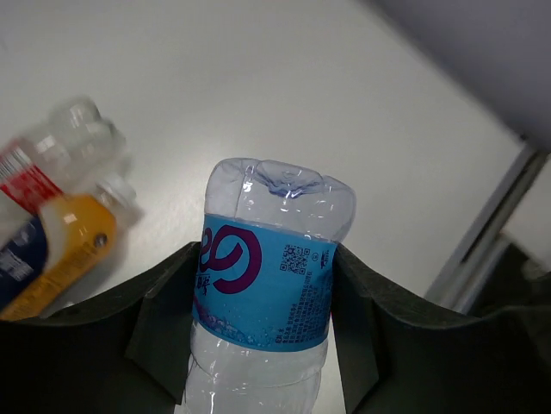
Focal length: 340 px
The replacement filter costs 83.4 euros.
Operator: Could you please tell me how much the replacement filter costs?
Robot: 83.4 euros
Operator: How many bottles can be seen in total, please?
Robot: Three bottles
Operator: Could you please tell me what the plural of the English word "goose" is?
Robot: Geese
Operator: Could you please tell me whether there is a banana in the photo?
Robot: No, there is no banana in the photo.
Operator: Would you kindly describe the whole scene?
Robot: A dark gripper is holding a clear plastic bottle with a bright blue label and purple lettering above a pale, smooth surface. Two more bottles lie at the left, one clear with a red label and the other orange and dark blue with a white cap. The right side shows a dark area beyond the edge of the surface.
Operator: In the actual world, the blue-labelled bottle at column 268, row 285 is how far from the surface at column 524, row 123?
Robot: around 55.0 cm
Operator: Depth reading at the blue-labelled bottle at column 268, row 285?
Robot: around 10.9 cm
